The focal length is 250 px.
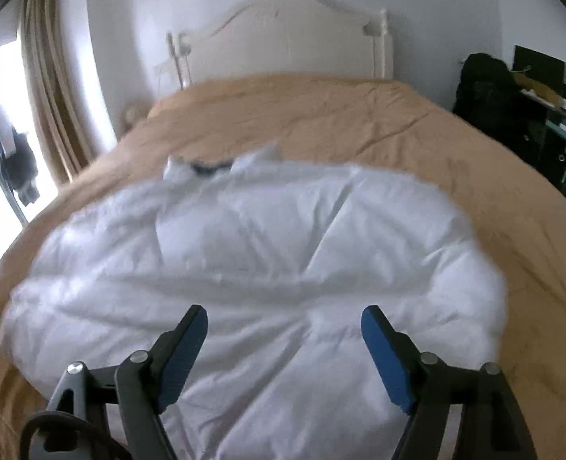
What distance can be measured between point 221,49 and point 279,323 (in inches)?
62.03

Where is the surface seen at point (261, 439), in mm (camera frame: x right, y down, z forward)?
(-16, 153, 128)

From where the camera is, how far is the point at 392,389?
6.8cm

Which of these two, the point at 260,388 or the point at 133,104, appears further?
the point at 133,104

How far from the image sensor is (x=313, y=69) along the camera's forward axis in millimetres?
1249

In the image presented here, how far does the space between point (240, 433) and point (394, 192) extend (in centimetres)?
29.6

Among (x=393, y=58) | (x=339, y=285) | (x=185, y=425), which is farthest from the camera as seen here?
(x=393, y=58)

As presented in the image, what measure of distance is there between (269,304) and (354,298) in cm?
7.9

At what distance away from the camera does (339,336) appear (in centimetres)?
18.9

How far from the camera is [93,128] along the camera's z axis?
120.2 cm

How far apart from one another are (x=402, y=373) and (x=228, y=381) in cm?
16.9

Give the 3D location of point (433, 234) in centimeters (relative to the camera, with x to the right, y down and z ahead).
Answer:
(16.0, 0.4, 22.4)

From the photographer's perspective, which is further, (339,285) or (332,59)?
(332,59)

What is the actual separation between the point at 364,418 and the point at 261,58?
1614 millimetres

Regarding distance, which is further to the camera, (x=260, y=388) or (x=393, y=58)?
(x=393, y=58)

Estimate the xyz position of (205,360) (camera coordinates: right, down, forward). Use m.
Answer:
(-0.070, 0.117, 0.188)

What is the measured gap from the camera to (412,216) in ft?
0.808

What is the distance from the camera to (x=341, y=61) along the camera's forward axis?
1.195 m

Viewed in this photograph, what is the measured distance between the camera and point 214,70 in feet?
4.088

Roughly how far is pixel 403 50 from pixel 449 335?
161.4 cm

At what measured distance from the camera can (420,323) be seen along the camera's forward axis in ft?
0.594

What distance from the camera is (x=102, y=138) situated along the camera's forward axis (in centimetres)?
128.2

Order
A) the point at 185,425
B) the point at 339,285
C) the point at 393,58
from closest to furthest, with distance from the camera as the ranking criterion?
the point at 185,425
the point at 339,285
the point at 393,58
